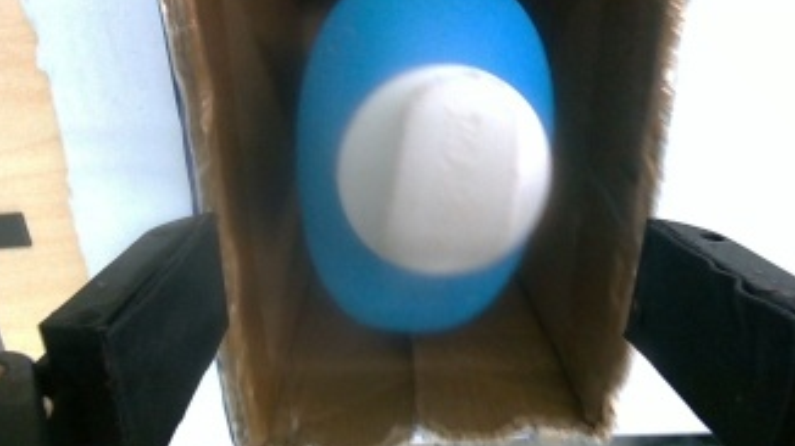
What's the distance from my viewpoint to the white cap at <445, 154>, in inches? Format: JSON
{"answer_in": 3.8}
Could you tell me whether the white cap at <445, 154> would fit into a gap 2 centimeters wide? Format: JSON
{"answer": false}
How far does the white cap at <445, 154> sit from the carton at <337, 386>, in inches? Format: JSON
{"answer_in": 3.3}
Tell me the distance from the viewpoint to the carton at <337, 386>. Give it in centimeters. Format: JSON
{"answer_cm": 15.1}
